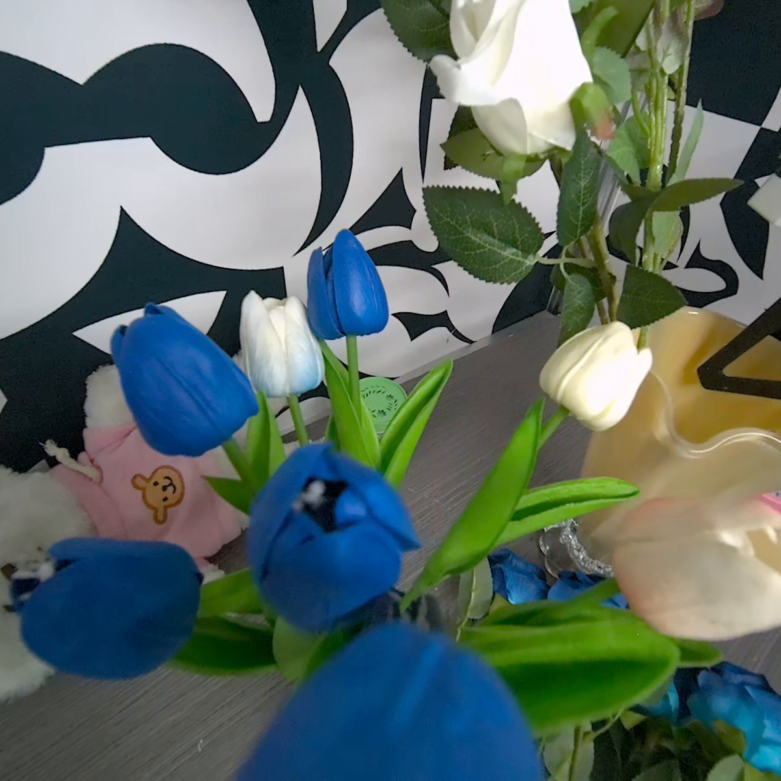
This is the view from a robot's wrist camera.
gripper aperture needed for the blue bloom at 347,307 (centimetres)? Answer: 3.0 centimetres
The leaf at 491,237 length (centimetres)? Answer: 5.4 centimetres
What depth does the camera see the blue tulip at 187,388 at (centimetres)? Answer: 12.0 centimetres
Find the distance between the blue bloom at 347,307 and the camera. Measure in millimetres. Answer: 177 millimetres
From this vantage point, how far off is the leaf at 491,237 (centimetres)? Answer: 18.4 centimetres
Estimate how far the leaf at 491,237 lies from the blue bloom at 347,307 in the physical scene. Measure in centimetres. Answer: 6.6 centimetres
